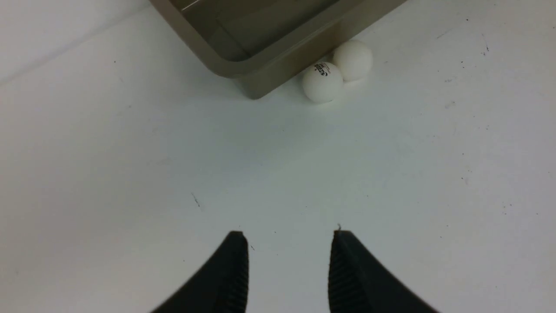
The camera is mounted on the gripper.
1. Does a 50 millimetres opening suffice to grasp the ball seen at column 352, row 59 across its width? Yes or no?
yes
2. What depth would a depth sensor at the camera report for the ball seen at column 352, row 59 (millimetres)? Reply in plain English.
The scene depth at the ball seen at column 352, row 59 is 386 millimetres.
